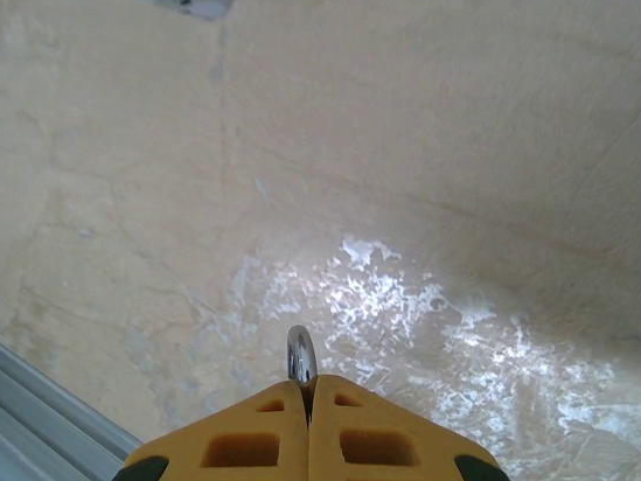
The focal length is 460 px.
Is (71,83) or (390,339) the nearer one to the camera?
(390,339)

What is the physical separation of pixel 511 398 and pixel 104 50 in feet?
0.66

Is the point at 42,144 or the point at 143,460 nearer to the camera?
the point at 143,460

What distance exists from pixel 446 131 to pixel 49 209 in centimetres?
20.5

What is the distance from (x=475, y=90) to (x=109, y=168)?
0.520ft

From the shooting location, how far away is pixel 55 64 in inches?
8.23

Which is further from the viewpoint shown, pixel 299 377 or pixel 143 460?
pixel 299 377

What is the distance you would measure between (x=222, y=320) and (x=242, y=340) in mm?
12

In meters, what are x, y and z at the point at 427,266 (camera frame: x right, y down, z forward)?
(0.032, 0.008, 0.137)

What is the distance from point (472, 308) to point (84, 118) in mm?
184

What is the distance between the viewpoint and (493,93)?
119 mm

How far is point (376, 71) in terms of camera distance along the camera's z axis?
5.26 inches

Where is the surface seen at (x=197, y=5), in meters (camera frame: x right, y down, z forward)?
(-0.041, -0.078, 0.150)

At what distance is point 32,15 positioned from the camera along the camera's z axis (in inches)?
8.31

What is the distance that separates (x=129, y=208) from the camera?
200mm

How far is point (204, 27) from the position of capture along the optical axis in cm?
16.2

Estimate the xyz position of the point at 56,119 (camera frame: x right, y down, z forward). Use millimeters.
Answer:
(-127, -58, 216)

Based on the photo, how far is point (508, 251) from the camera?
0.12 m

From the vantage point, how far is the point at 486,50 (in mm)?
118

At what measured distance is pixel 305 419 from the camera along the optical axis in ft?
0.25

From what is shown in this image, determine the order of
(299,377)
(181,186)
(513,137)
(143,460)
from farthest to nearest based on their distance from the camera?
1. (181,186)
2. (513,137)
3. (299,377)
4. (143,460)

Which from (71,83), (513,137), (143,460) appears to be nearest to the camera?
(143,460)

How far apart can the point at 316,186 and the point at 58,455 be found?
0.819 feet
